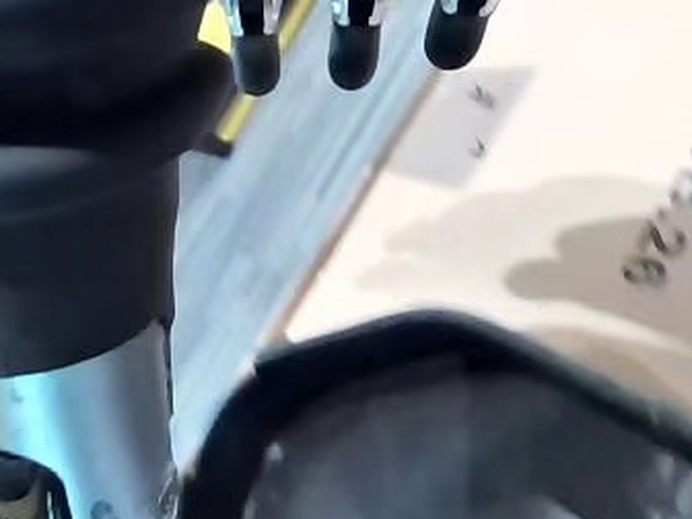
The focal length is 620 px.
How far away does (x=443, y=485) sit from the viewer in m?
0.142

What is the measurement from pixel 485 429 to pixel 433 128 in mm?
111

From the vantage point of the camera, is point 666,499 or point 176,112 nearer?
point 176,112

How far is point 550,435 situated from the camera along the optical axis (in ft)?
0.433

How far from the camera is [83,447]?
6.5 centimetres

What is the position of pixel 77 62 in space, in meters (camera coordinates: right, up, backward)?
(-0.019, 0.014, -0.042)

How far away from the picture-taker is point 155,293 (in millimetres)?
63

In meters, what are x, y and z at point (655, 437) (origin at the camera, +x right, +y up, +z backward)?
(0.053, -0.031, -0.120)

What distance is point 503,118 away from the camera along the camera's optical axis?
0.193 m

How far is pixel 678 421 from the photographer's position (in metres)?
0.116

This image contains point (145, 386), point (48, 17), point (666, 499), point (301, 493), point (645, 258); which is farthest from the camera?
point (301, 493)

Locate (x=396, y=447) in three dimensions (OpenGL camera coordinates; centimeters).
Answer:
(1.2, -4.5, -15.4)

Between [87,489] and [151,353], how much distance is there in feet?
0.059

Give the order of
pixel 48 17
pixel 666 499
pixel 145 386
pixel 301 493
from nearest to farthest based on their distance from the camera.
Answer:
1. pixel 48 17
2. pixel 145 386
3. pixel 666 499
4. pixel 301 493

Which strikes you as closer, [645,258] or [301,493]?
[645,258]

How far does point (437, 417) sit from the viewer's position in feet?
0.493

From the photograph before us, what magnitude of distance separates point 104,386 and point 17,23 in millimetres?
37

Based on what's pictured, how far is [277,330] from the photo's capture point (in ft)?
0.743

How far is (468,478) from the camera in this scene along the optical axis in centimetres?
13.9

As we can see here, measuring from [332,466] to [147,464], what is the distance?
10.0 centimetres

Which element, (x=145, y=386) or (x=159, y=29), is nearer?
(x=159, y=29)

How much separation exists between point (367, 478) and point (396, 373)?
0.087 feet
